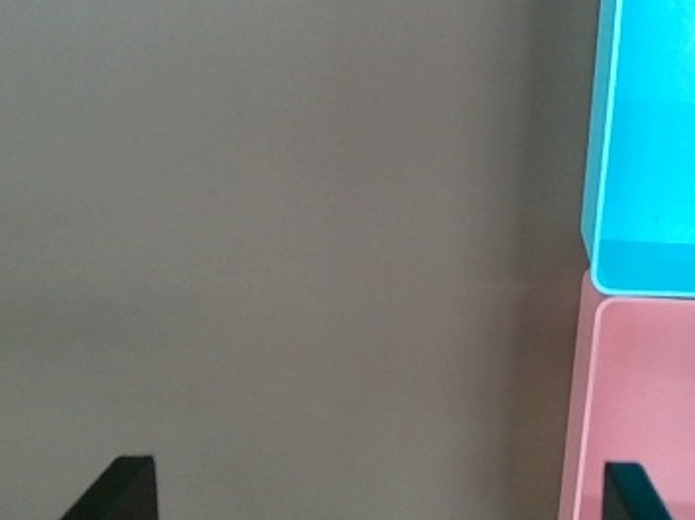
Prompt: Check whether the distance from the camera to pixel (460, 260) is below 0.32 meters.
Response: no

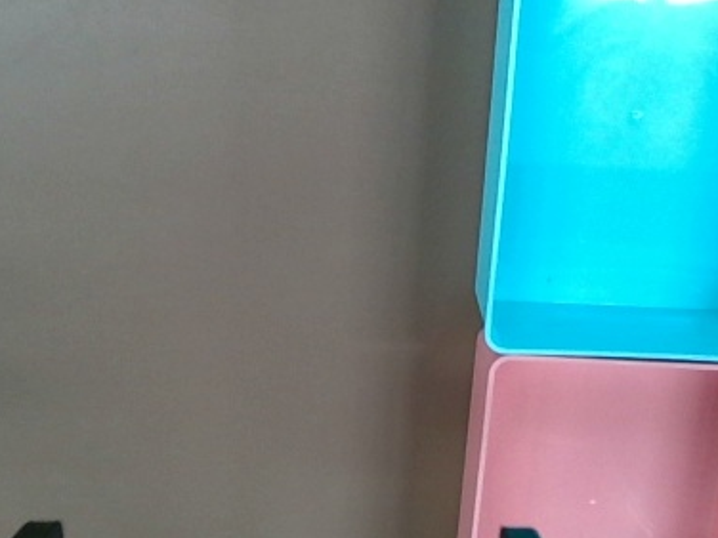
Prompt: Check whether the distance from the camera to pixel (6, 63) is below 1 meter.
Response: yes

